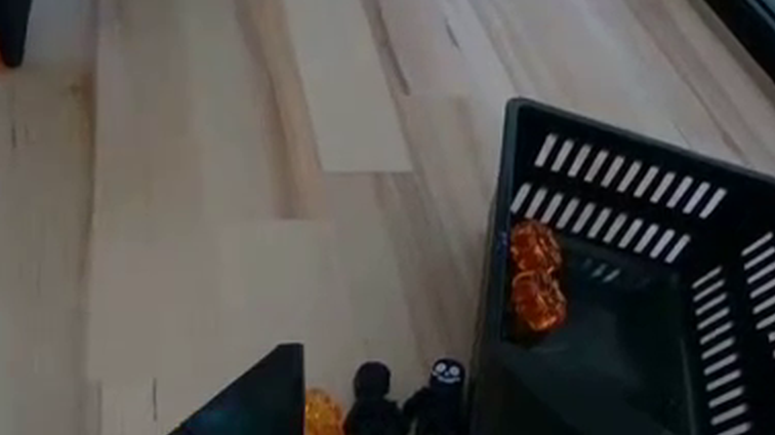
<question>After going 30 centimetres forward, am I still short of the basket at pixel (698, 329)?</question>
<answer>nope</answer>
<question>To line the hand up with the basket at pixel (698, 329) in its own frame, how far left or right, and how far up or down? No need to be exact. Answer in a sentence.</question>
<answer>It's 13 centimetres to the right and 6 centimetres down in the gripper's frame.</answer>
